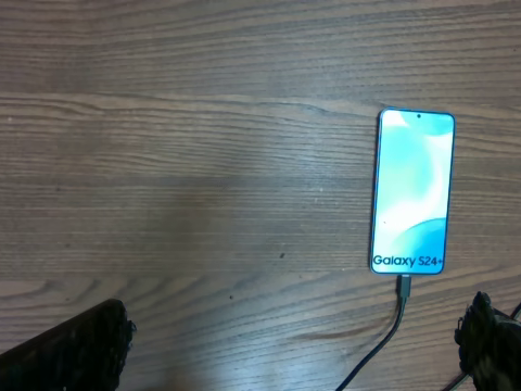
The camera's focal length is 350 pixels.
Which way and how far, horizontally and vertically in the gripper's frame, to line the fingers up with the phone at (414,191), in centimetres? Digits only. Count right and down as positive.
(10.8, 7.3)
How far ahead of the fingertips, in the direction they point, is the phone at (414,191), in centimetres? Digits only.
23.6
